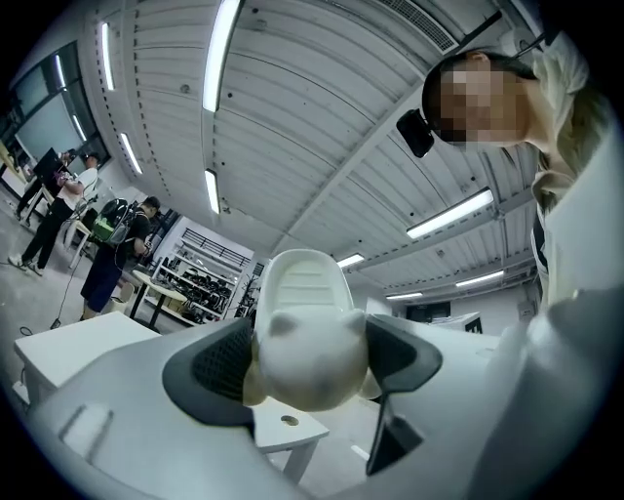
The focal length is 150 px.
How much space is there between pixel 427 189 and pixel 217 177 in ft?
11.48

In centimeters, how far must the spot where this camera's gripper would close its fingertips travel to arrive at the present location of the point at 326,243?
339.6

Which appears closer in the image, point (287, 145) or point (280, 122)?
point (280, 122)

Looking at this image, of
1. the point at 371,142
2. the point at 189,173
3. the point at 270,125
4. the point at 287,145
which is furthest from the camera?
the point at 189,173

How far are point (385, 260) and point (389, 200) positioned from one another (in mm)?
1587

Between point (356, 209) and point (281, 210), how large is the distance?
1.46 metres

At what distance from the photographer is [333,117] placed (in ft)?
4.11

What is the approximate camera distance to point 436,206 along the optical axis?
173.2cm

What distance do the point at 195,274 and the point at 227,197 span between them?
201.3 cm

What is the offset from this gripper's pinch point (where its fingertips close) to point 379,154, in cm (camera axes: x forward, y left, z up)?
(134.9, -81.5, 114.2)

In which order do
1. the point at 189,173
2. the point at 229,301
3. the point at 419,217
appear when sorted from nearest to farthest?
the point at 419,217, the point at 189,173, the point at 229,301

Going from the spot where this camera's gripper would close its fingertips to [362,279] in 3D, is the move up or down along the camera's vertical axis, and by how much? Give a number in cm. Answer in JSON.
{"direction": "down", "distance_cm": 98.8}

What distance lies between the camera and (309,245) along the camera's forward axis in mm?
3780

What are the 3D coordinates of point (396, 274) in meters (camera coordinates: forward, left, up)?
(3.793, -2.471, -0.771)

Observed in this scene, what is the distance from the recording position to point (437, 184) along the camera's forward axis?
1.46m

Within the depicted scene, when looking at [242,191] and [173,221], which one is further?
[173,221]

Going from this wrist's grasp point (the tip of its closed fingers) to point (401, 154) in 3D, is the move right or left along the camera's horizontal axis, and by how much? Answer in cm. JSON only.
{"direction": "right", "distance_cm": 104.6}

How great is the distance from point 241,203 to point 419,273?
4817 mm

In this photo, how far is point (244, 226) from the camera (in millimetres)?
3821

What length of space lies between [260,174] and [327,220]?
1.43 metres

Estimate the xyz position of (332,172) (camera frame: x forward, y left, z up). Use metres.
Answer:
(1.861, -0.321, 1.027)

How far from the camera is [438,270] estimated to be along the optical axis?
9.982 feet

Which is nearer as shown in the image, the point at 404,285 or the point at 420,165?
the point at 420,165

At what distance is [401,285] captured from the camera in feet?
14.34

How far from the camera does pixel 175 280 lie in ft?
9.10

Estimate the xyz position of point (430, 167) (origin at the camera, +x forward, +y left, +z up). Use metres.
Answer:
(1.335, -1.448, 0.961)

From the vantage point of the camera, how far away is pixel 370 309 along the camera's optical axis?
4424 mm
